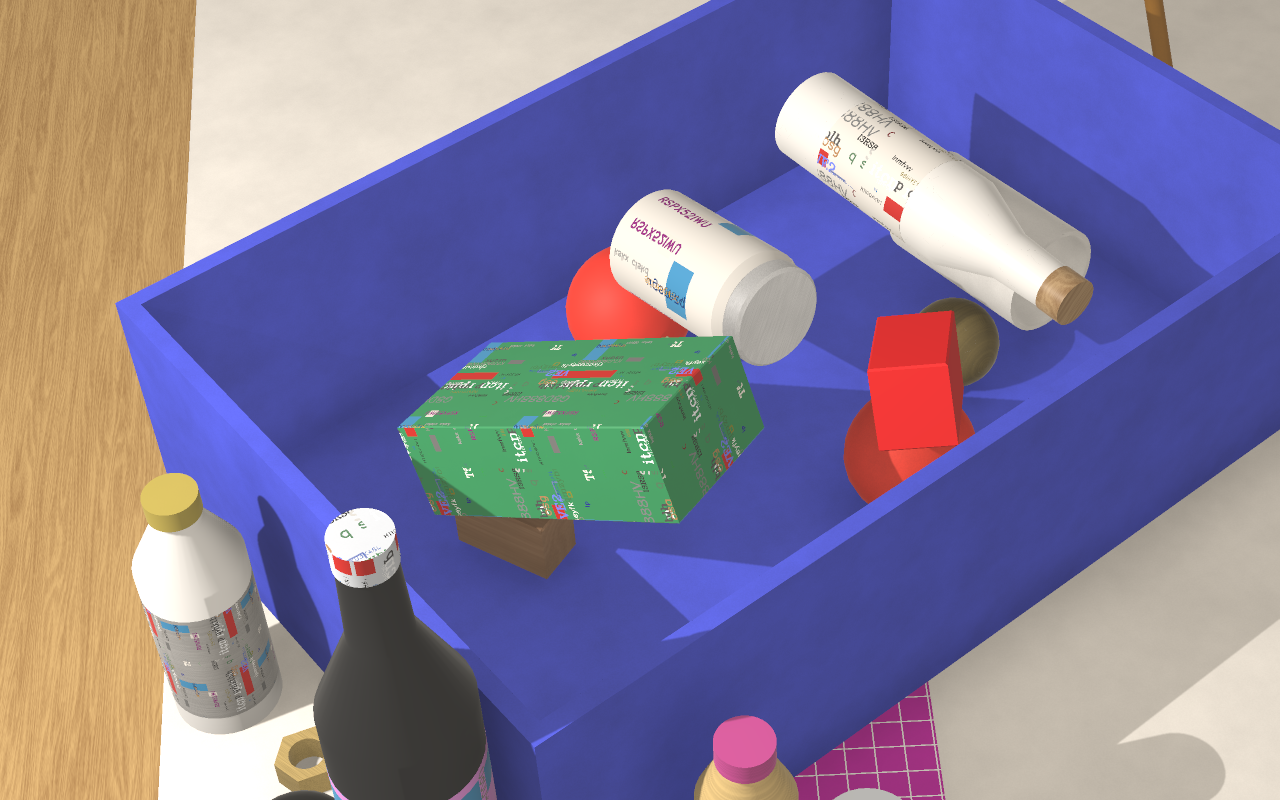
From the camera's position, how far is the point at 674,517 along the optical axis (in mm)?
1144

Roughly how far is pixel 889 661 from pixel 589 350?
245 mm

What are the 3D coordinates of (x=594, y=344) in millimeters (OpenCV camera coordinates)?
(-26, -32, 1236)

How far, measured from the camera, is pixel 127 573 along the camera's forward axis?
7.547 ft

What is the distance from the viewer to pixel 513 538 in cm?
126.2

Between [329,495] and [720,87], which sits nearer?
[329,495]

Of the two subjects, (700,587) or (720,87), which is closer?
(700,587)

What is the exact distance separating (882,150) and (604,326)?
0.203 metres

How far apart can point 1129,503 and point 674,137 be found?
1.291ft

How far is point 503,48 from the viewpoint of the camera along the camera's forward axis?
1.658 metres

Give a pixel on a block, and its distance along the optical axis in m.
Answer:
(916, 381), 1.176 m

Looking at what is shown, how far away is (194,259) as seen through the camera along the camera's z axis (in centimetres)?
150.1

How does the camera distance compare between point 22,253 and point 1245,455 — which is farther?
point 22,253

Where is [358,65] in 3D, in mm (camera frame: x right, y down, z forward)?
(-216, -257, 1652)

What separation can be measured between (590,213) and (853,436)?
10.39 inches

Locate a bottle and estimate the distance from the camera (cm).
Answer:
(204, 610), 113.6 cm

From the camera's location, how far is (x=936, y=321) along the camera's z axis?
1216mm

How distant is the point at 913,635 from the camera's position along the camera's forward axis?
3.828ft

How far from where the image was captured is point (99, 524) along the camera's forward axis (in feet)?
7.718
